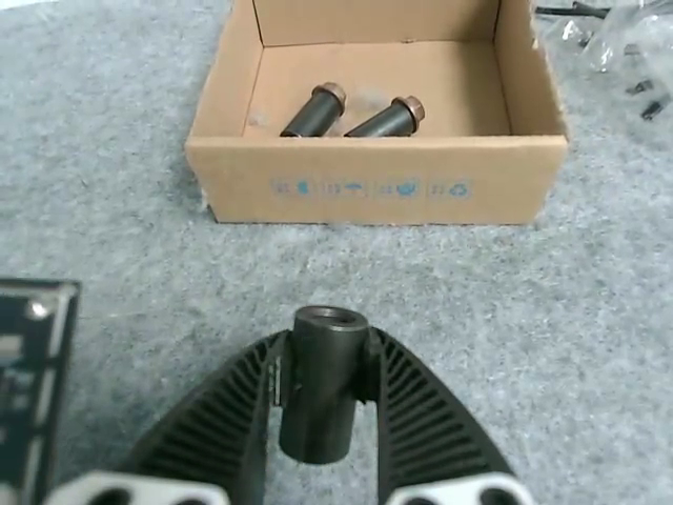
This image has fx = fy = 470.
Q: How far are the spot at x=366, y=304 and the sleeve @ x=321, y=395 from each other?
A: approx 8.4 centimetres
Q: From where this photo was taken, how far away is the sleeve @ x=321, y=395?
A: 11.7 centimetres from the camera.
Q: Depth reading at the spot at x=55, y=484?
A: It's roughly 16.6 centimetres from the lens.
Q: What depth would a depth sensor at the camera report for the spot at x=231, y=21?
A: I'd estimate 24.3 centimetres.
Q: What distance separates the spot at x=366, y=304 from the camera?
A: The depth is 19.9 centimetres.
Q: The spot at x=494, y=290 nearer to the lens than the spot at x=14, y=55? Answer yes or no.
A: yes
